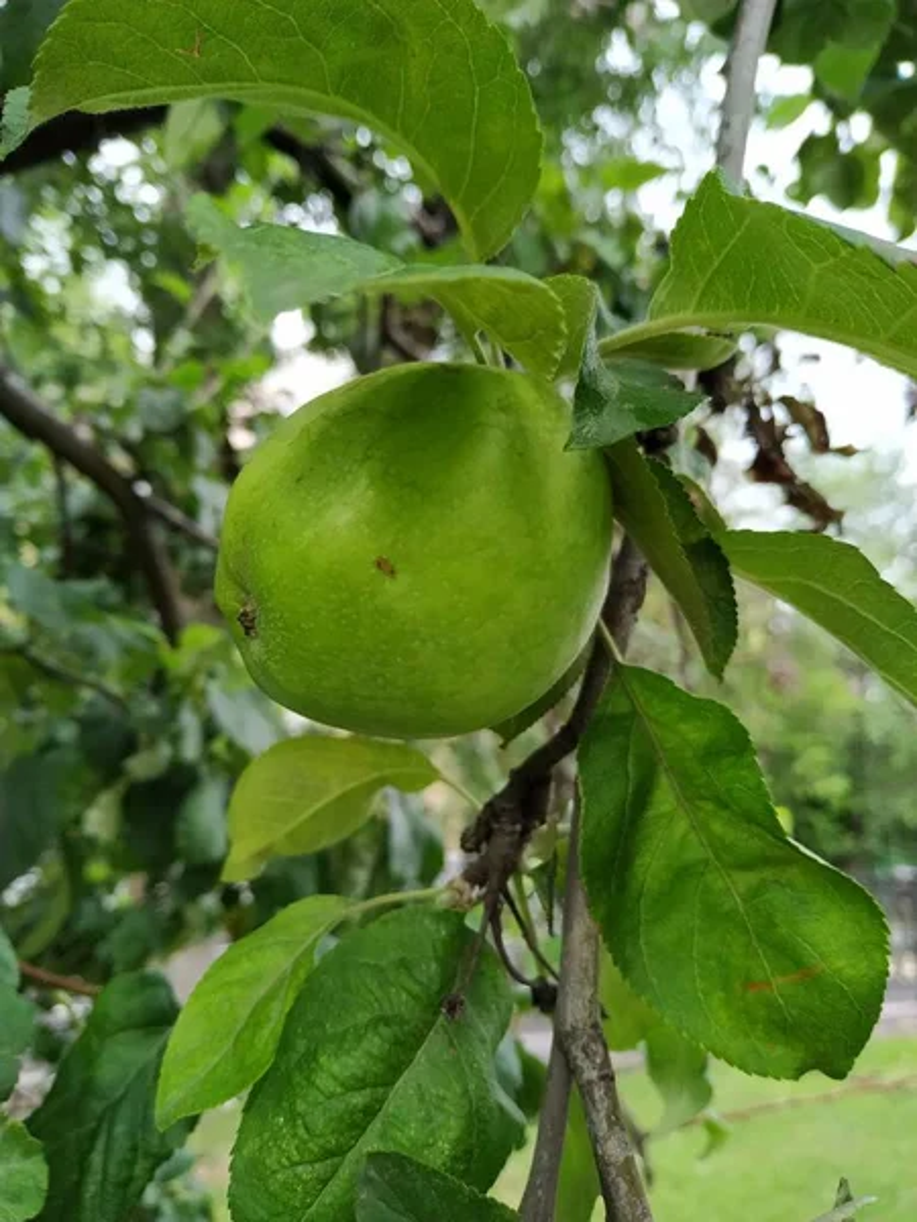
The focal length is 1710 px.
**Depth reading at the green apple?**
~29 centimeters

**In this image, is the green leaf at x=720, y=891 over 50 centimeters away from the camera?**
nope

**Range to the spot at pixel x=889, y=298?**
~27 centimeters

